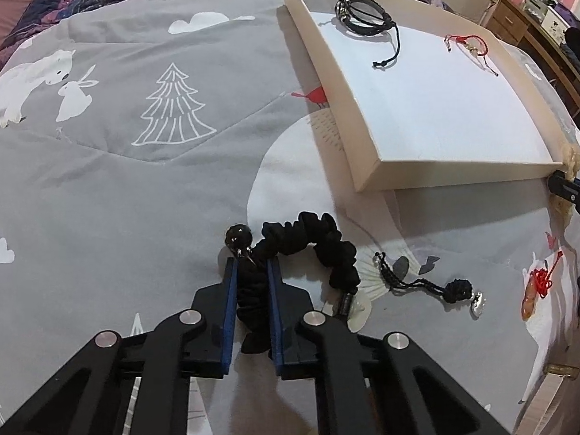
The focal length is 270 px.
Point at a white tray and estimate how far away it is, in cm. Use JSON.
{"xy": [432, 119], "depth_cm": 17.4}
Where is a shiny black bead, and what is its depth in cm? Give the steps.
Position in the image: (237, 239)
Endpoints: (230, 227), (248, 249)
Size in the image = √((248 - 230)² + (249 - 227)²) = 28 px
Real size ≈ 1.3 cm
Distance from the camera = focal length × real size / size in the image = 270 × 1.3 / 28 = 12.5 cm
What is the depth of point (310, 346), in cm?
7.0
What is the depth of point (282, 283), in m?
0.100
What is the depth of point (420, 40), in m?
0.229
